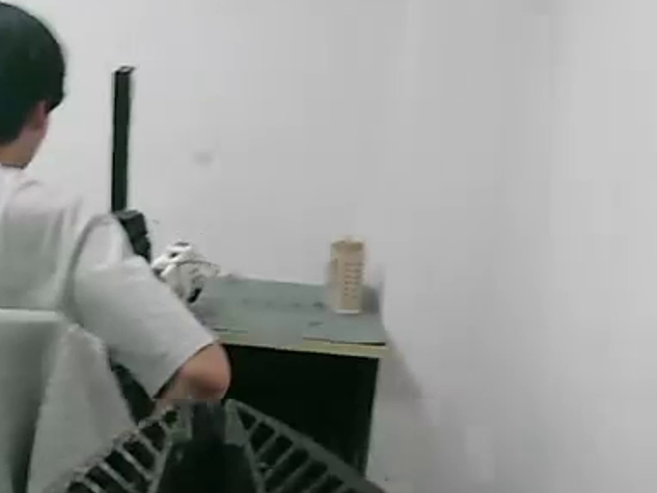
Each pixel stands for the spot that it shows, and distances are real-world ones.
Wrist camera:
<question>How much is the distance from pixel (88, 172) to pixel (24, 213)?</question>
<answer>~154 centimetres</answer>
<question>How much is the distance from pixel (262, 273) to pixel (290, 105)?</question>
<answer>~54 centimetres</answer>
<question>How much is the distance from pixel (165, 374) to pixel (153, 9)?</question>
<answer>~172 centimetres</answer>
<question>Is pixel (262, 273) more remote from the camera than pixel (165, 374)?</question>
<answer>yes</answer>
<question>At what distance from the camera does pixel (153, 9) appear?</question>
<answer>~237 centimetres</answer>
